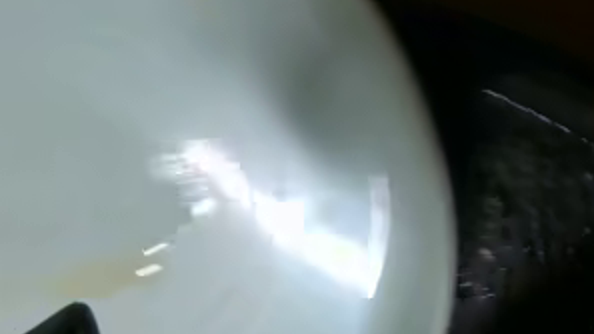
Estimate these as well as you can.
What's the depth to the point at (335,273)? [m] 0.151 m
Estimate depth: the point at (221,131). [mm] 152 mm
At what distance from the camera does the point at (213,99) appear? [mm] 150 mm
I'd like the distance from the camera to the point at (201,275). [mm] 161 mm
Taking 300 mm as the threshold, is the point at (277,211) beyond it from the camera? No
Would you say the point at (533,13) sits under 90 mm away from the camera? No
